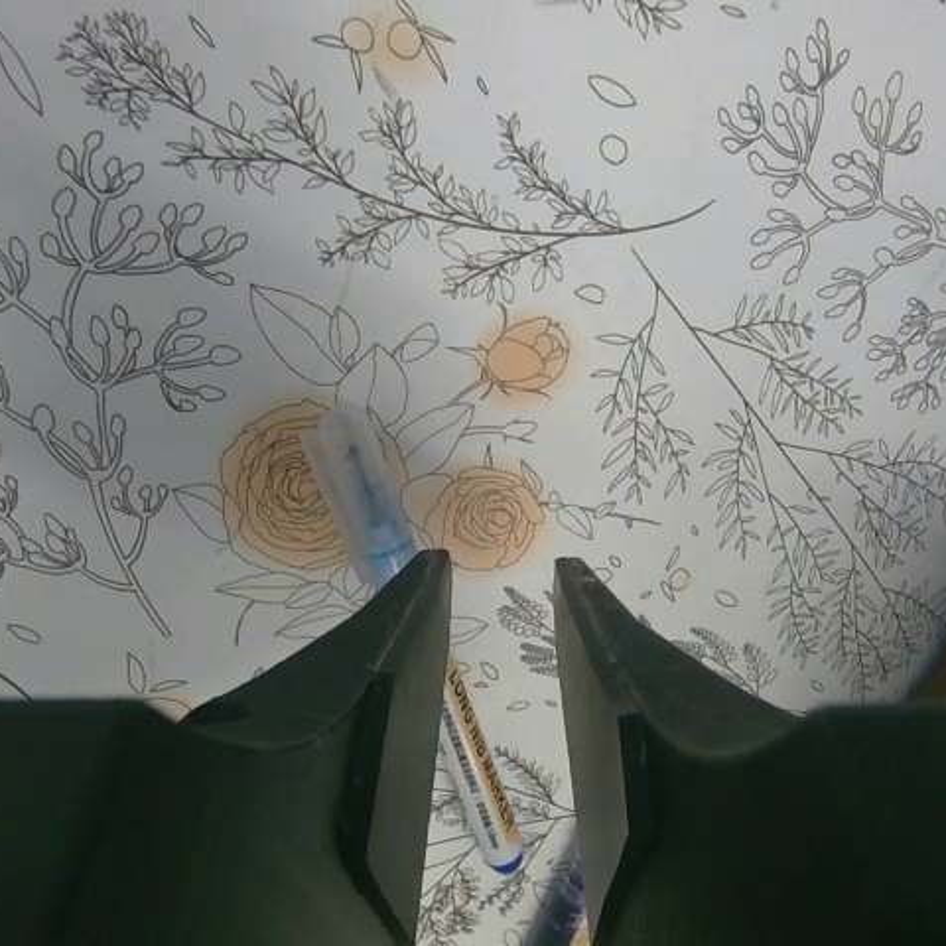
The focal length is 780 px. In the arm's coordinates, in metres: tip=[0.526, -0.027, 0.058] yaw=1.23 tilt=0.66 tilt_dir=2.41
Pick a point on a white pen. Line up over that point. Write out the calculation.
White pen: at (345, 452)
Going straight down, the gripper lands at: (458, 517)
Offset right in the image ~ -0.026 m
Offset up in the image ~ 0.018 m
Image right, in the arm's axes = (cos(yaw), sin(yaw)) = (cos(1.23), sin(1.23)) = (0.334, 0.942)
Image up, in the arm's axes = (-sin(yaw), cos(yaw)) = (-0.942, 0.334)
Move = offset right * image right + offset up * image up = -0.026 * (0.334, 0.942) + 0.018 * (-0.942, 0.334) = (-0.026, -0.018) m
New position = tip + move = (0.526, -0.027) + (-0.026, -0.018) = (0.500, -0.045) m
Distance to move = sqrt((-0.026)**2 + (-0.018)**2) = 0.032 m
Already lined up (within 0.02 m)? 0.032 >= 0.02, so no
